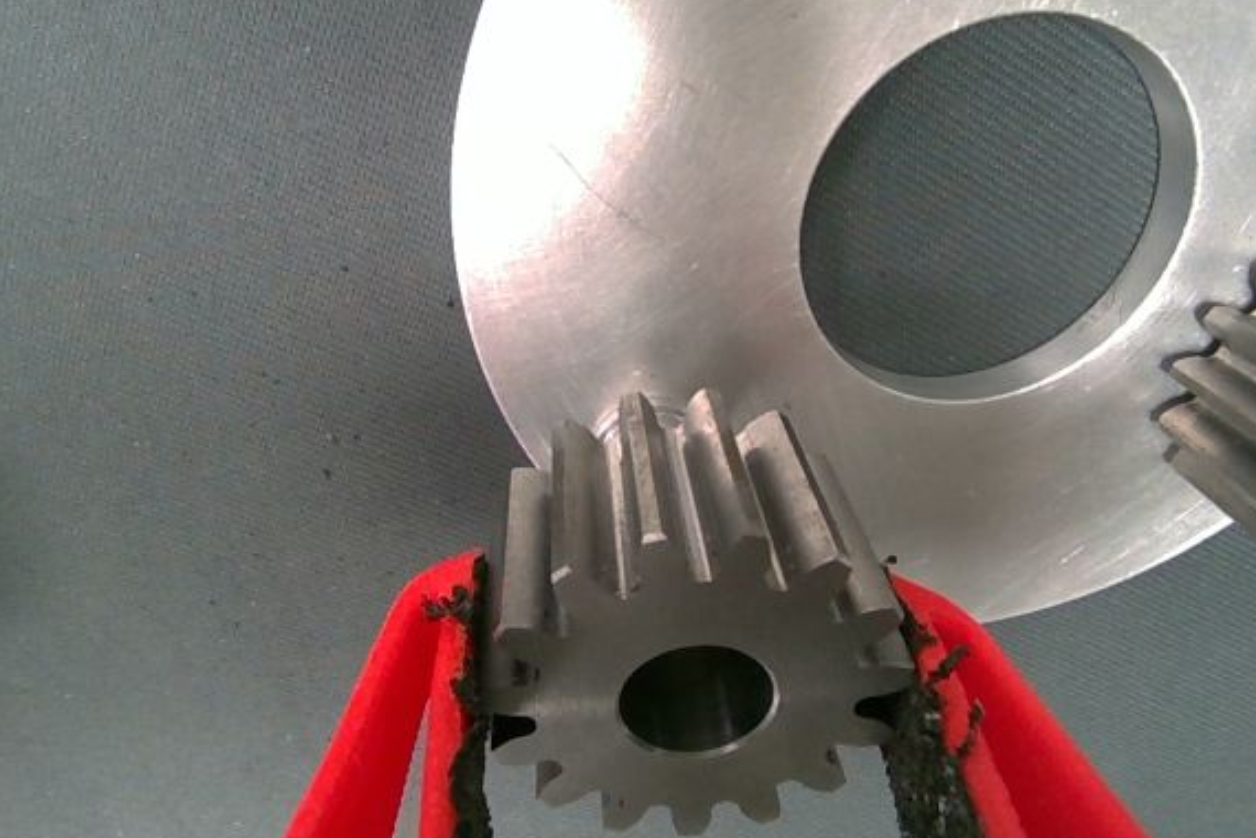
Input: Answer false or true: the smaller gear at (x=1228, y=431) is to the left of the larger gear at (x=695, y=609).
Output: false
Input: With col = 1 - int(2 * x / width), which index would the smaller gear at (x=1228, y=431) get, column 0 or column 1?
Output: column 0
Input: With a depth crop keeping only points farther than some threshold, which of the smaller gear at (x=1228, y=431) or the larger gear at (x=695, y=609) could be kept while the other is removed?
Output: the smaller gear
Input: Consider two claims. First: the larger gear at (x=695, y=609) is farther from the lens than the smaller gear at (x=1228, y=431). Second: the smaller gear at (x=1228, y=431) is farther from the lens than the larger gear at (x=695, y=609). Which one is wrong, the first claim or the second claim?
Output: the first claim
